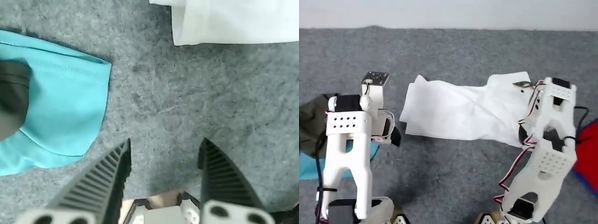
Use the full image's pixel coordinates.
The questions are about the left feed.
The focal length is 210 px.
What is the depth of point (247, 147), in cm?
22.9
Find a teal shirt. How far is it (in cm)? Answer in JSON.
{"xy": [51, 112], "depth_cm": 19.4}
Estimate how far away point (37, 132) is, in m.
0.192
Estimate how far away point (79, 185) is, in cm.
8.9
